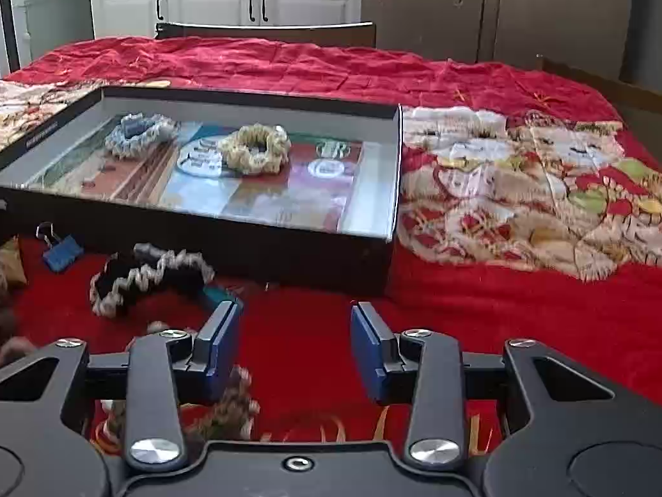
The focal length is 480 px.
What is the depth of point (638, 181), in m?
0.381
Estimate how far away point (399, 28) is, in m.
1.456
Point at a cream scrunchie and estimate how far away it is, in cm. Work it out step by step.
Location: (241, 159)
Opposite edges: (218, 149), (289, 149)
Size in pixels = 289 - 218 = 71 px
True size ≈ 5.9 cm
Depth = focal length * true size / size in pixels = 480 * 5.9 / 71 = 39.9 cm
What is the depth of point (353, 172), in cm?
38.1
